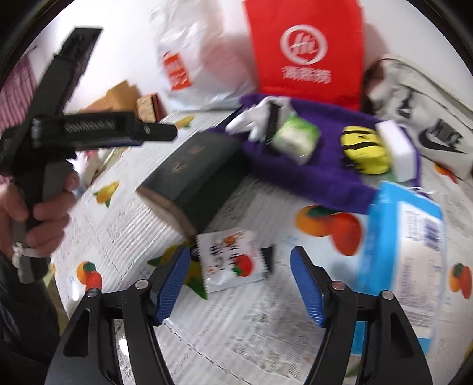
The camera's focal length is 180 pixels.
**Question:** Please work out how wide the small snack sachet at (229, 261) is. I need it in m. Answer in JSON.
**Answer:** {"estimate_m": 0.064}

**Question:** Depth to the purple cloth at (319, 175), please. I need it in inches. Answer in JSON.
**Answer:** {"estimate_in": 7.3}

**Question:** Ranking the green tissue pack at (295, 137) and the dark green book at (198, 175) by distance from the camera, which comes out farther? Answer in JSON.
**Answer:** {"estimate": "green tissue pack"}

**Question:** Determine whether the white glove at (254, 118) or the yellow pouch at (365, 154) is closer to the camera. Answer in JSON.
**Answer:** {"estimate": "yellow pouch"}

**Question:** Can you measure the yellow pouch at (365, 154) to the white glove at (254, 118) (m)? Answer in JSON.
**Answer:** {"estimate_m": 0.175}

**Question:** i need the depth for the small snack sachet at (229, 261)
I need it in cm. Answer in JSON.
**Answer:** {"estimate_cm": 17.6}

